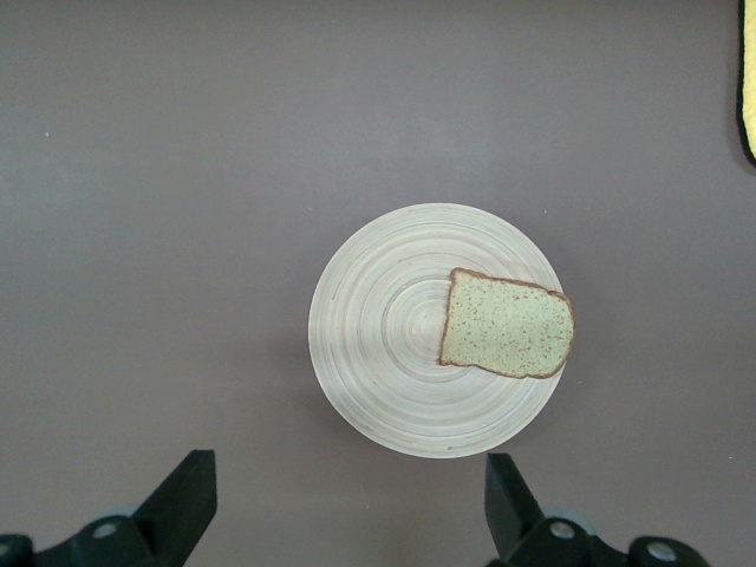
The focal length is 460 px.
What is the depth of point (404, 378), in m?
0.557
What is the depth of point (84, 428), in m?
0.594
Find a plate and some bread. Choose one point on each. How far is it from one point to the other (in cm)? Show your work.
Plate: at (379, 300), depth ≈ 54.8 cm
Bread: at (510, 327), depth ≈ 51.2 cm
Offset across the image ≈ 15.0 cm
Depth offset = 54.8 − 51.2 = 3.6 cm
Distance = √(offset across the image² + depth offset²) = √(15.0² + 3.6²) = 15.4 cm
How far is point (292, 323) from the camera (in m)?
0.570
